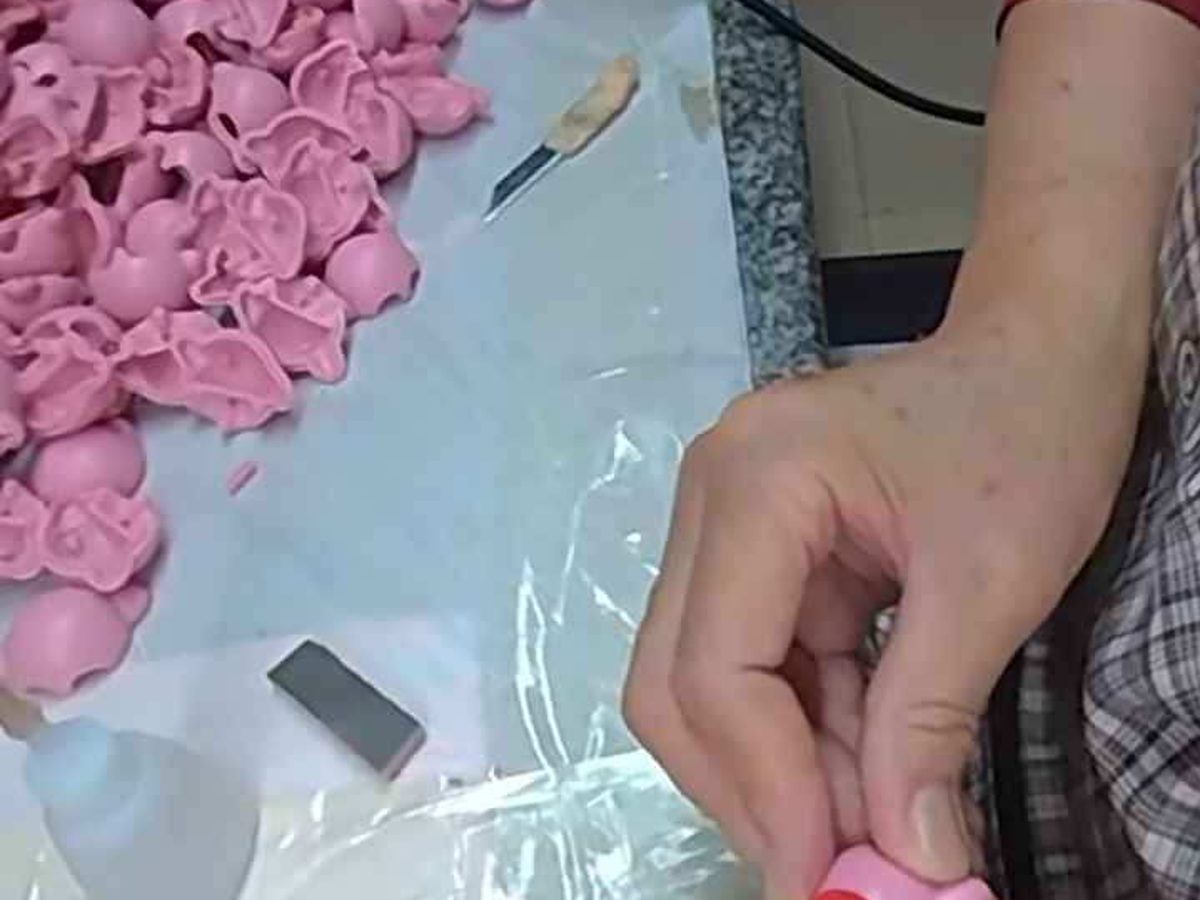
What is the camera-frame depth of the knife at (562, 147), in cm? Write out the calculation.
Edges: (636, 62), (488, 219)
True size parallel to the image plane ≈ 7.5 cm
Size in the image = √((636 − 488)² + (219 − 62)²) = 216 px
Focal length ≈ 1240 px
Depth = focal length × true size ÷ size in the image = 1240 × 7.5 ÷ 216 = 43.1 cm
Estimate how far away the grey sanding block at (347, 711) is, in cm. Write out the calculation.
Edges: (288, 654), (410, 761)
True size parallel to the image plane ≈ 3.9 cm
Size in the image = √((410 − 288)² + (761 − 654)²) = 162 px
Depth = focal length × true size ÷ size in the image = 1240 × 3.9 ÷ 162 = 29.9 cm
